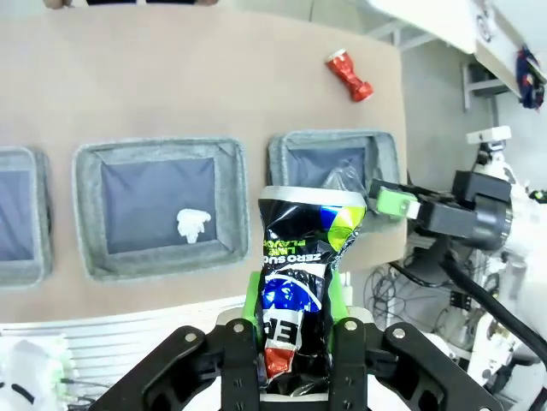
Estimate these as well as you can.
At which pixel can you see the dark can, and how far away, in meters? If it isn't there, say 'N/A'.
Answer: column 303, row 248, 0.121 metres
